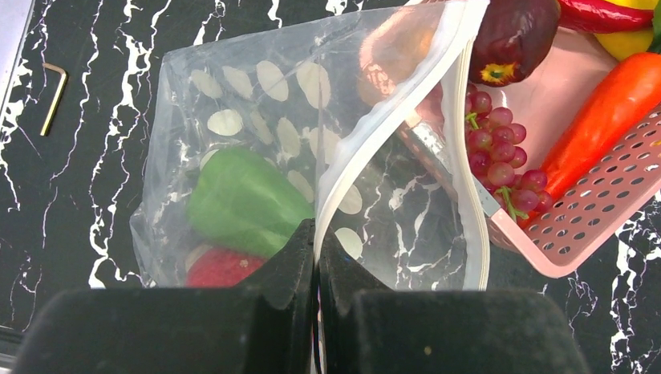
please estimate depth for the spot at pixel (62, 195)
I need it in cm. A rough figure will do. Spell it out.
Twenty-nine centimetres
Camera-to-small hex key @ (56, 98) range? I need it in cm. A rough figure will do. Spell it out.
Twenty-nine centimetres
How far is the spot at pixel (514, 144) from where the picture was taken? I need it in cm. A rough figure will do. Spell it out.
Twenty-nine centimetres
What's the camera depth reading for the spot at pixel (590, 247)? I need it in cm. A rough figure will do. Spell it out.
Twenty-three centimetres
